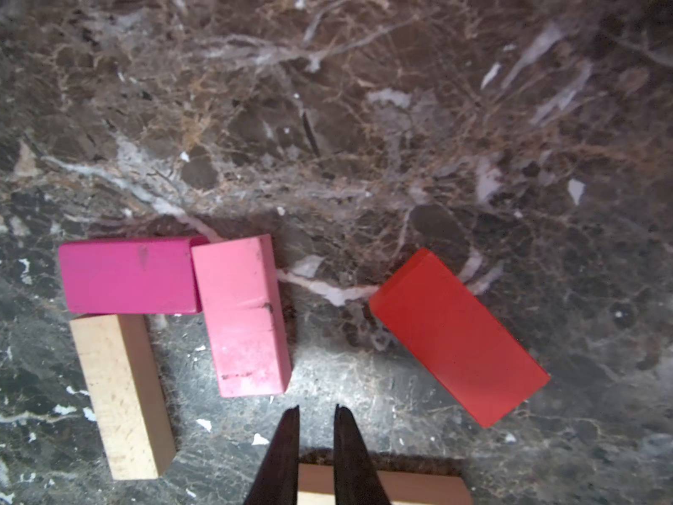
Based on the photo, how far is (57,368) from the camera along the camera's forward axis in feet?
0.437

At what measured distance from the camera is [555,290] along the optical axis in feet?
0.383

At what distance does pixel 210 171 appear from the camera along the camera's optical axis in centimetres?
11.6

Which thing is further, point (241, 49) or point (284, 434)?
point (241, 49)

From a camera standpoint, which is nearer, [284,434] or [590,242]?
[284,434]

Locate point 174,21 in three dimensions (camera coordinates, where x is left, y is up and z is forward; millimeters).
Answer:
(65, 85, 109)

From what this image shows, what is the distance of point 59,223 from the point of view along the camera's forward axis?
123 millimetres

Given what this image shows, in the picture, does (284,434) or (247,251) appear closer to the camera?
(284,434)

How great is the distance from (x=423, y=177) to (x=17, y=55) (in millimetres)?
180

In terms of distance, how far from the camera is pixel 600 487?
127 millimetres

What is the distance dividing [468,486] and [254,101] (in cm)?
18.0

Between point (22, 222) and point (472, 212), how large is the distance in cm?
20.3

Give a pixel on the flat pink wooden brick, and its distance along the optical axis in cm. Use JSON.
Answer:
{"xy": [240, 314], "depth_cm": 10.9}

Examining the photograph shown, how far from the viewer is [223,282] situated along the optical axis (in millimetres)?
107

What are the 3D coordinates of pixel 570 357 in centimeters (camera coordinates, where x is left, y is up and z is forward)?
(-9.2, -3.9, 12.0)

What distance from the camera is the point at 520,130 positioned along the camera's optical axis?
11.0 cm

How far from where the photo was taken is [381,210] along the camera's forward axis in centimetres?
11.6

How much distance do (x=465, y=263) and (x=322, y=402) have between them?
0.084 meters
